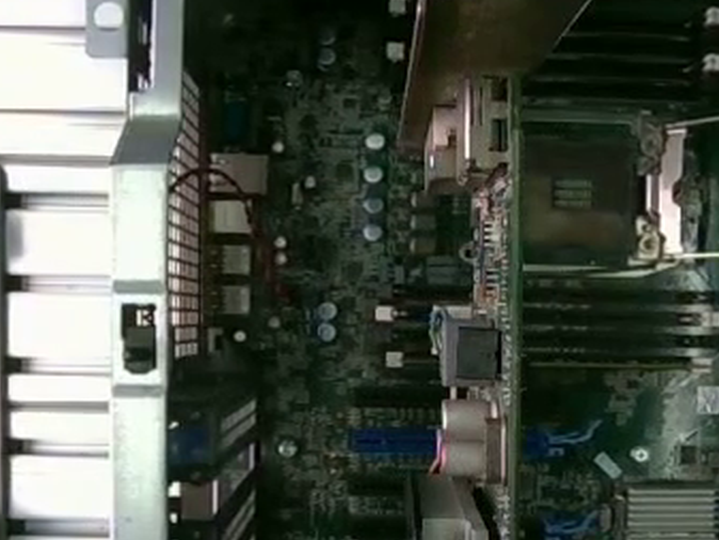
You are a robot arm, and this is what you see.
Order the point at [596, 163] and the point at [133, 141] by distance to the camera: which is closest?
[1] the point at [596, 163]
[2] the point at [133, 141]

[2] the point at [133, 141]

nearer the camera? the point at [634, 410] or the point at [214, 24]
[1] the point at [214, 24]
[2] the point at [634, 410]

[1] the point at [214, 24]

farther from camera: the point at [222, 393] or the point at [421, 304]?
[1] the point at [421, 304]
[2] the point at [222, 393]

[1] the point at [421, 304]

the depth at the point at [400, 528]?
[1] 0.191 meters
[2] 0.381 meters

[2] 0.381 meters

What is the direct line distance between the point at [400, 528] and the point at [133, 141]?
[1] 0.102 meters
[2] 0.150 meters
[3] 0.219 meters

[3] 0.219 meters

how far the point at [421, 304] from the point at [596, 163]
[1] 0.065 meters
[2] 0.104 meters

[2] 0.104 meters

